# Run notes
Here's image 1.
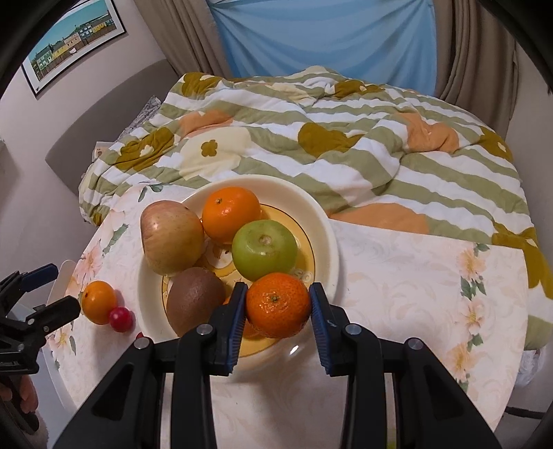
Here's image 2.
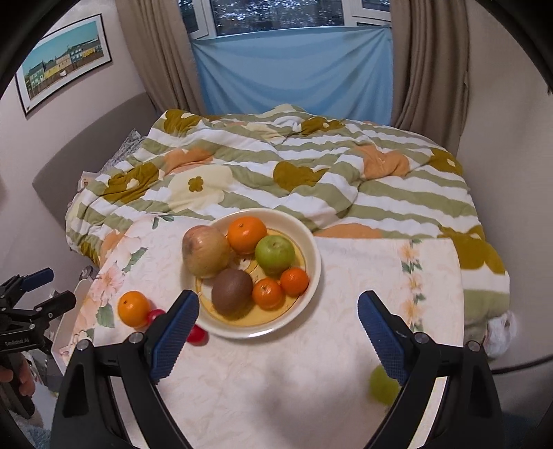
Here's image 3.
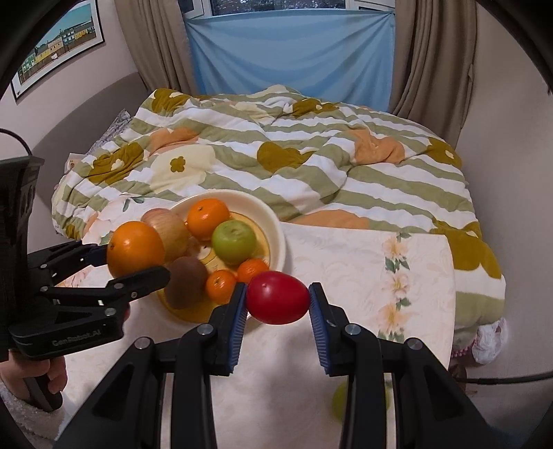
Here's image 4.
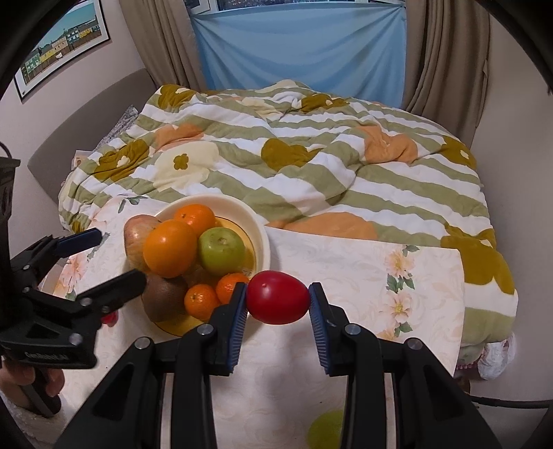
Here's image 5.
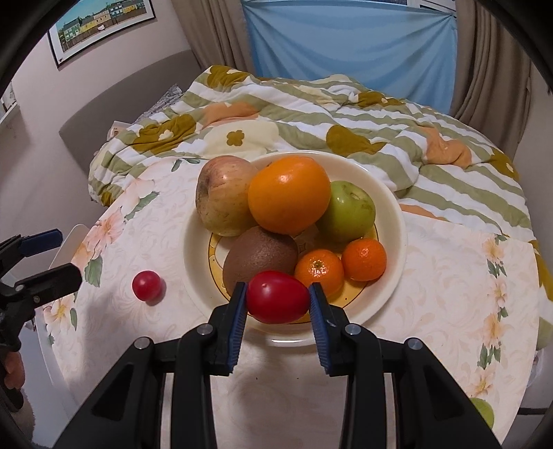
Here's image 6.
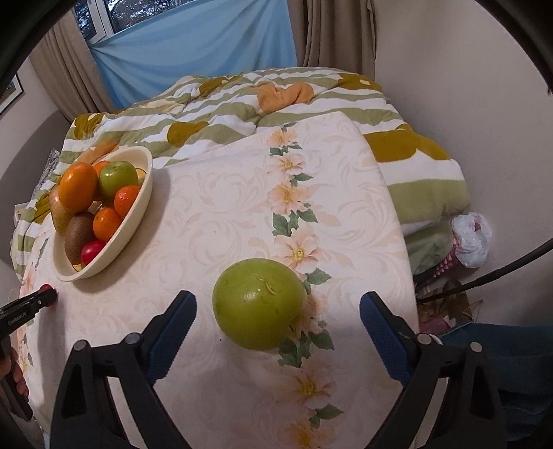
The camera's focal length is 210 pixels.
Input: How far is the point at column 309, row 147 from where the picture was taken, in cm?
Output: The point at column 309, row 147 sits about 21.8 cm away.
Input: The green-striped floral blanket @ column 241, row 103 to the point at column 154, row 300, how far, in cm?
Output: ~61.9 cm
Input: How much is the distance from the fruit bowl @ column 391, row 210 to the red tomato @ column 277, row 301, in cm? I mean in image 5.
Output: About 13.1 cm, straight-line.
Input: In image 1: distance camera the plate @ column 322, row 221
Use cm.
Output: 17.0 cm.
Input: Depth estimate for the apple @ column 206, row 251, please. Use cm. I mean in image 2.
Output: 25.0 cm.
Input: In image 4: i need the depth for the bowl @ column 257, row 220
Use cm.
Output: Approximately 23.2 cm.
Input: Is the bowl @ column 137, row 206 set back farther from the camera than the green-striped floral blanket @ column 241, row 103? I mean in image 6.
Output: no
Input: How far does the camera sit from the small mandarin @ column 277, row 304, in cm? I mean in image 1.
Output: Close to 9.6 cm.
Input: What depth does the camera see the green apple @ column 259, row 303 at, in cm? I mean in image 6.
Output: 9.8 cm, roughly.
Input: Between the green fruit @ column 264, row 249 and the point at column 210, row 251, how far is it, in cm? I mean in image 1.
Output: Somewhere around 9.0 cm.
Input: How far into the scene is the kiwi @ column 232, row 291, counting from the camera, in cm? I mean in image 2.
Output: Roughly 23.9 cm.
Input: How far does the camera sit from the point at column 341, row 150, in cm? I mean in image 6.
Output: 20.2 cm from the camera.
